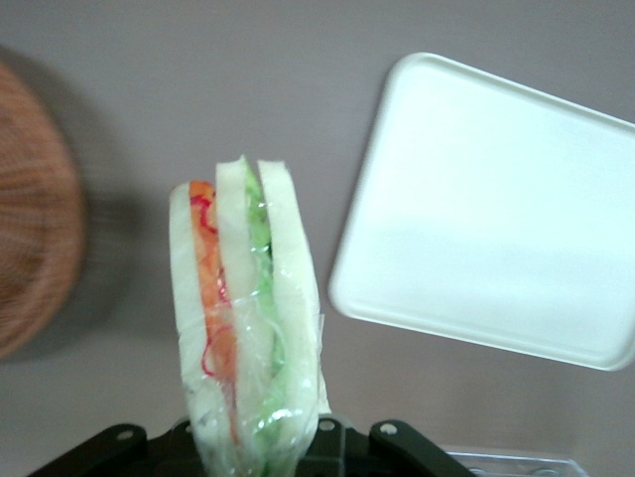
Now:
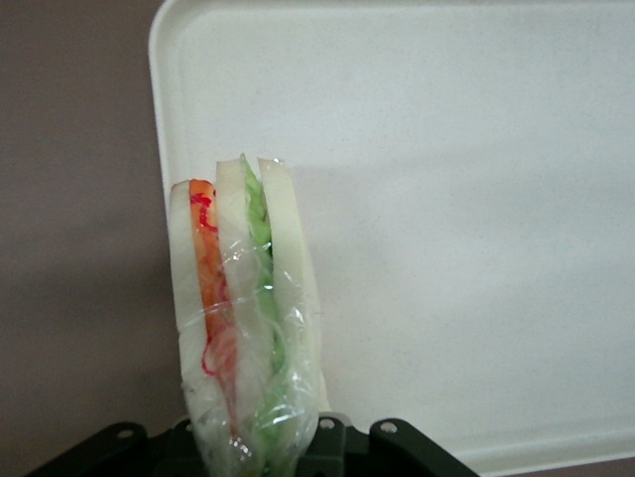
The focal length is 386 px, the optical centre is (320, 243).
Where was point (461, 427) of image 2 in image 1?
[457, 318]
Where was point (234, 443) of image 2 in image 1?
moved
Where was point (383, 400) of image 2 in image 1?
[425, 291]
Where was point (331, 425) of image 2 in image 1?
on the gripper
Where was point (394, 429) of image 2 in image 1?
on the gripper
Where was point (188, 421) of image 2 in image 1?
on the gripper
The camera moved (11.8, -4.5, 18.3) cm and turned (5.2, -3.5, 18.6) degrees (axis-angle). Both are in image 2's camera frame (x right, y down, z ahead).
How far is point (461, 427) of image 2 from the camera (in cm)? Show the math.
Same point in image 1: (457, 318)
Lens distortion: small
Corrected for the turn = (457, 318) rotated by (-5.2, 3.5, -18.6) degrees = (510, 303)
Parallax in y = 303 - 427 = -124 px
Pixels from centre = 303 - 243 = 60 px
Depth = (focal length · move down - pixels from centre · move ahead) / parallax = (386 · (-4.5) - 60 · 18.3) / (-124) = (-1737 - 1098) / (-124) = -2835 / (-124) = 22.9 cm
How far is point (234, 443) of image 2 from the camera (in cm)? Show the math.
Same point in image 1: it moved, so can't triangulate
Depth by eye ≈ 10.1 cm
